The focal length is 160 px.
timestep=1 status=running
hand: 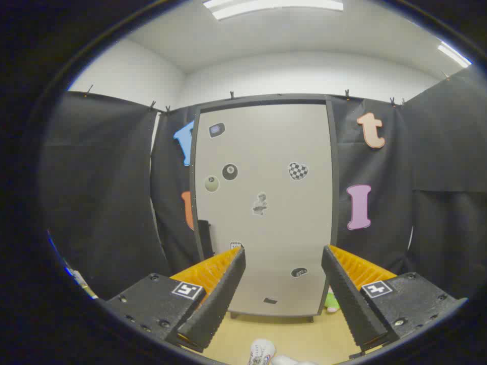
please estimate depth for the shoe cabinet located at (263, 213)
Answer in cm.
27.2
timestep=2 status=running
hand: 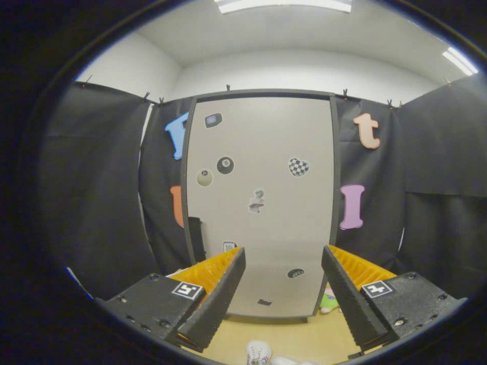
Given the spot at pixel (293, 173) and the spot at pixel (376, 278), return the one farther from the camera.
spot at pixel (293, 173)
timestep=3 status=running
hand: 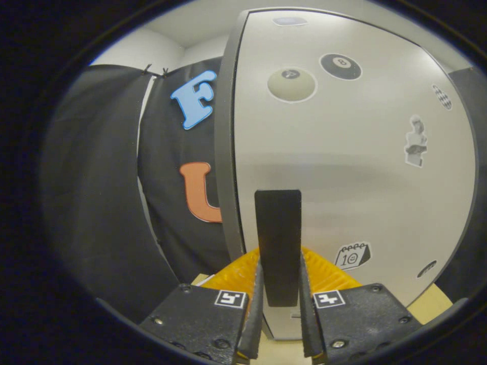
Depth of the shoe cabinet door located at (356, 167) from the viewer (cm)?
12.3
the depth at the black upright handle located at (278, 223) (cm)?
10.6
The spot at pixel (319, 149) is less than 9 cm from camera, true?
Nope.
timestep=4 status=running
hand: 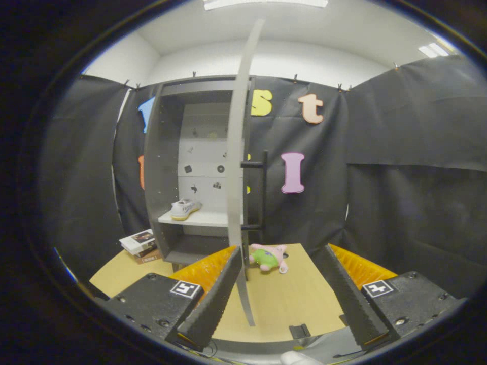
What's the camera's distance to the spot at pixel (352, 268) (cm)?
7.8
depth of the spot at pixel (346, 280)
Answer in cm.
6.6
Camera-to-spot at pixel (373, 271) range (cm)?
6.2
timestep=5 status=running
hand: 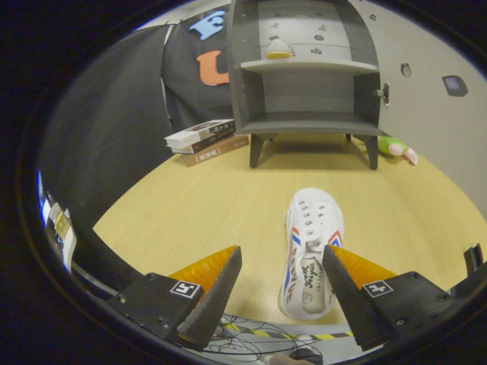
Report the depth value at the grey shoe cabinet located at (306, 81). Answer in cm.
42.3
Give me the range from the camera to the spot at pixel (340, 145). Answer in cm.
50.6
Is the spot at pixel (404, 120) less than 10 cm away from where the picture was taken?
Nope.
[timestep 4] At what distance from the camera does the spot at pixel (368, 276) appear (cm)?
6.1
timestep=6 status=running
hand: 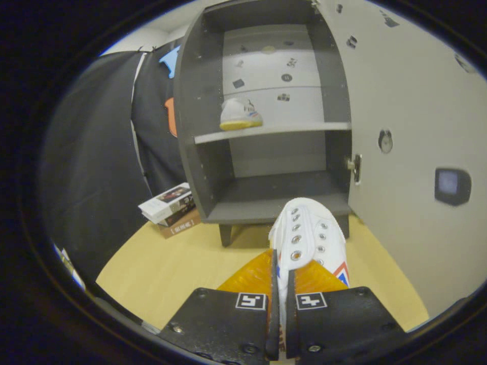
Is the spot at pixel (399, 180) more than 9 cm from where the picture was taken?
Yep.
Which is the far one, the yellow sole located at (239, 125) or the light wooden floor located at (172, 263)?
light wooden floor
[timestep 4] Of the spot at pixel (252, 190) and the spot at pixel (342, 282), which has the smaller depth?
spot at pixel (342, 282)
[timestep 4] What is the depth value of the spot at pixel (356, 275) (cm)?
7.0
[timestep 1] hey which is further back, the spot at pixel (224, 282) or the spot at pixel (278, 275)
spot at pixel (278, 275)
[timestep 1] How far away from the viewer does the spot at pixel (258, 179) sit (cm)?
27.6
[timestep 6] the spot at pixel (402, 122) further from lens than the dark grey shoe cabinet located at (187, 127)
Nope.
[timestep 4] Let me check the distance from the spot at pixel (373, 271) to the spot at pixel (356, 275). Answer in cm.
1.2
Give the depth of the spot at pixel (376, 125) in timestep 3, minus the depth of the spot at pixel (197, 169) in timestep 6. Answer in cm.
-23.2
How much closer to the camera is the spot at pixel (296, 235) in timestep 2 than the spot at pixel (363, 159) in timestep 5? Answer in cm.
14.1
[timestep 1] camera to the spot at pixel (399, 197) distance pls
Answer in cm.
45.7
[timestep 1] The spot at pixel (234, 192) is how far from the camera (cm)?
28.6
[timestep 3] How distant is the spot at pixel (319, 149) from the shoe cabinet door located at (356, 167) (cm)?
4.0
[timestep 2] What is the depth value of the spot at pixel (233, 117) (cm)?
27.2
